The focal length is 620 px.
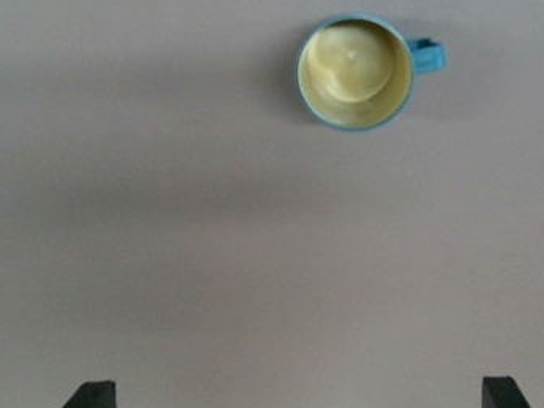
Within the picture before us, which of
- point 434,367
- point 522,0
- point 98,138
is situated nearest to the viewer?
point 522,0

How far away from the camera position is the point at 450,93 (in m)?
0.507

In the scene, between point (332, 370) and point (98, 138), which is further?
point (332, 370)

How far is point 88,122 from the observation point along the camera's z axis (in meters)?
0.545

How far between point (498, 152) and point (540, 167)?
40mm

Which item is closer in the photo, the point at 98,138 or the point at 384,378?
the point at 98,138

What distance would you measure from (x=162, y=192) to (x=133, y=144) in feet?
0.159

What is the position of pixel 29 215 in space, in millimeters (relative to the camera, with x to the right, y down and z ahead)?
(-214, 9, 578)

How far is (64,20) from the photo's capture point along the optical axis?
20.38 inches

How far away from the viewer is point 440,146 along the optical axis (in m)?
0.523

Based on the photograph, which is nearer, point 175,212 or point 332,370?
point 175,212

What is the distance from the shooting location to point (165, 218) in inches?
22.34

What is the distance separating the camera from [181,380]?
0.621 metres

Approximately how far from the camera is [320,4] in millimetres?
494

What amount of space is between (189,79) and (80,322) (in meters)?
0.255

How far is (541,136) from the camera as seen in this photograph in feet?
1.678

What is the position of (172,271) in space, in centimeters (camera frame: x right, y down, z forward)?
(-8.9, 6.0, 58.4)

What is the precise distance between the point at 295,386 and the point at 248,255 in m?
0.143

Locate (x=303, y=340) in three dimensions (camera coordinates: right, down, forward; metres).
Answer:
(0.031, 0.128, 0.596)

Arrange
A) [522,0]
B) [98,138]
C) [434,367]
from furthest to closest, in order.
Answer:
1. [434,367]
2. [98,138]
3. [522,0]

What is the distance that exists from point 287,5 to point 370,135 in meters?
0.129

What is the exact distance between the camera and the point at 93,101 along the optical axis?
0.538m

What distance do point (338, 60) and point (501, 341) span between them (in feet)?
1.012
